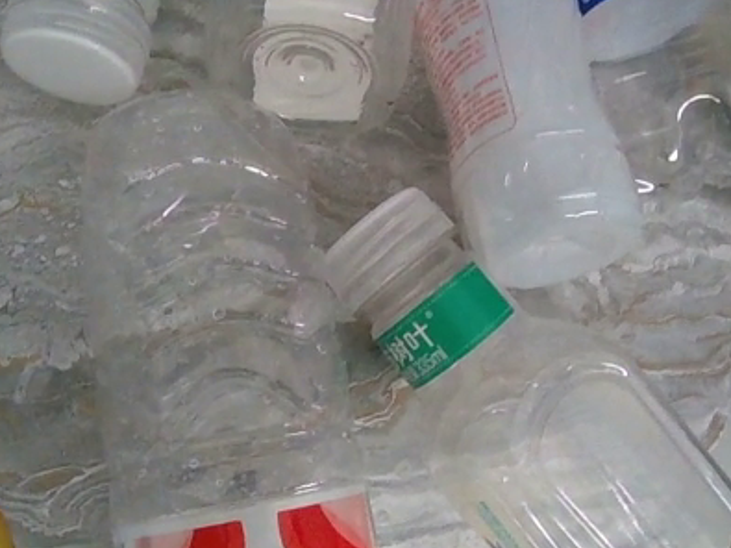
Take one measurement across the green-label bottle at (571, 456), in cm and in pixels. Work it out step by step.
Real size: about 6.2 cm
Opposite edges: (478, 531), (651, 393)
Size in the image = sqrt((651 - 478)^2 + (531 - 393)^2) = 221 px
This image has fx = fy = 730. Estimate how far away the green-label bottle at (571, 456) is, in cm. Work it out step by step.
Depth = focal length * real size / size in the image = 730 * 6.2 / 221 = 20.5 cm
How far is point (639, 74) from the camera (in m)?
0.30
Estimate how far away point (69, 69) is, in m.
0.21
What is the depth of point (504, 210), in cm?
21.0
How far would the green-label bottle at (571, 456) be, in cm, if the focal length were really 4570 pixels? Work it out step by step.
Depth = focal length * real size / size in the image = 4570 * 6.2 / 221 = 128.2 cm
